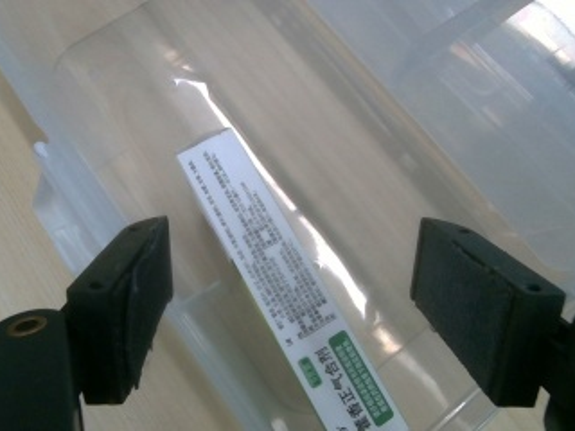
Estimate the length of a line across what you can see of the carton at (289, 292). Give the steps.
Real size ~ 2.5 cm
Edge pixels: (260, 310), (316, 277)
Size in pixels = sqrt((316 - 260)**2 + (310 - 277)**2) = 65 px
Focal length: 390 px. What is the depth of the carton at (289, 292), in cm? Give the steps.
Distance = focal length * real size / size in pixels = 390 * 2.5 / 65 = 15.0 cm
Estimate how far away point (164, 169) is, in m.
0.267
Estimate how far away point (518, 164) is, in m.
0.271
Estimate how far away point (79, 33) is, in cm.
29.0
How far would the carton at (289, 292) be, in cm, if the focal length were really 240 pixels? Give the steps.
Distance = focal length * real size / size in pixels = 240 * 2.5 / 65 = 9.2 cm
